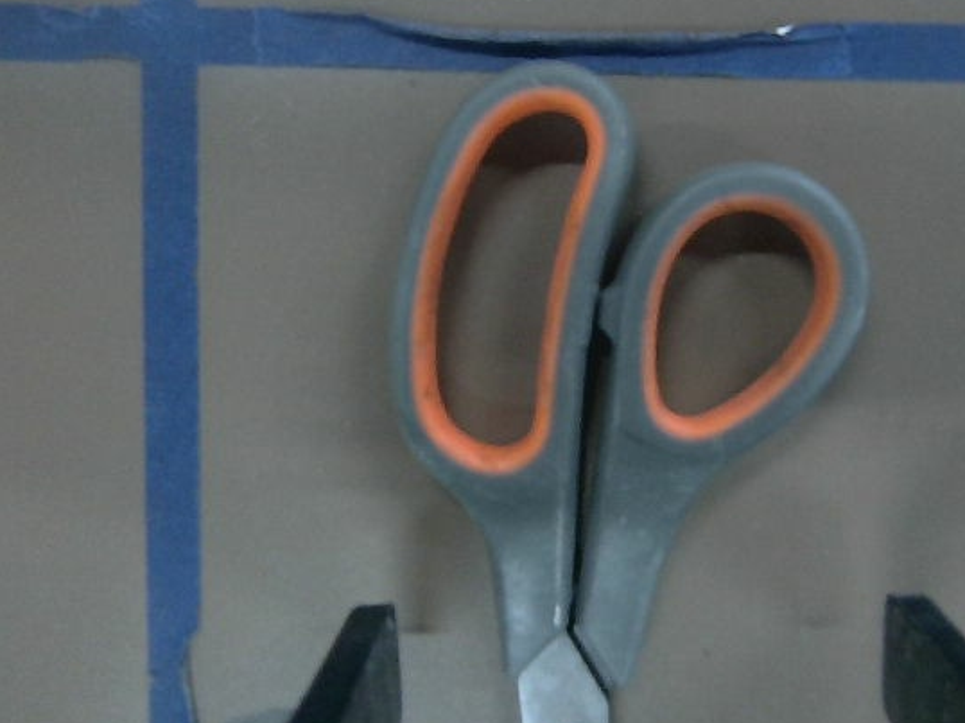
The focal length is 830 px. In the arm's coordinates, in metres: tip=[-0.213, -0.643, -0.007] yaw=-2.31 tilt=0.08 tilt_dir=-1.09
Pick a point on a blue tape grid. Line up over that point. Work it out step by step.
Blue tape grid: at (165, 31)
Spot straight below the gripper: (636, 620)
Error right in the image ≈ -0.081 m
Error up in the image ≈ 0.110 m
Image right, in the arm's axes = (cos(yaw), sin(yaw)) = (cos(-2.31), sin(-2.31)) = (-0.674, -0.739)
Image up, in the arm's axes = (-sin(yaw), cos(yaw)) = (0.739, -0.674)
Move = error right * image right + error up * image up = -0.081 * (-0.674, -0.739) + 0.110 * (0.739, -0.674) = (0.136, -0.014) m
Goal = tip + move = (-0.213, -0.643) + (0.136, -0.014) = (-0.077, -0.657) m
Length of the move = sqrt(0.136^2 + (-0.014)^2) = 0.137 m
Lined up before the move (within 0.02 m)? 0.137 >= 0.02, so no
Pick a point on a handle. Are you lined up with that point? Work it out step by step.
Handle: at (517, 487)
Spot straight below the gripper: (636, 620)
Error right in the image ≈ -0.021 m
Error up in the image ≈ 0.031 m
Image right, in the arm's axes = (cos(yaw), sin(yaw)) = (cos(-2.31), sin(-2.31)) = (-0.674, -0.739)
Image up, in the arm's axes = (-sin(yaw), cos(yaw)) = (0.739, -0.674)
Move = error right * image right + error up * image up = -0.021 * (-0.674, -0.739) + 0.031 * (0.739, -0.674) = (0.037, -0.005) m
Goal = tip + move = (-0.213, -0.643) + (0.037, -0.005) = (-0.176, -0.648) m
Length of the move = sqrt(0.037^2 + (-0.005)^2) = 0.037 m
Lined up (within 0.02 m)? 0.037 >= 0.02, so no
